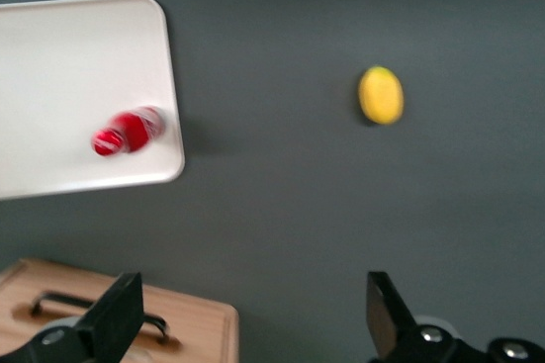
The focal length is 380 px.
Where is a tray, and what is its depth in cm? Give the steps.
Pixel: (42, 78)
Opposite edges: (56, 0), (70, 192)
Apparent size = √((70 − 56)² + (192 − 0)²) = 193 px
True size ≈ 27.3 cm
Depth = focal length × true size / apparent size = 380 × 27.3 / 193 = 53.8 cm
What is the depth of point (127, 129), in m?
0.43
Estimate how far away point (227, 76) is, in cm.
55.9
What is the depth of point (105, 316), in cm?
11.3
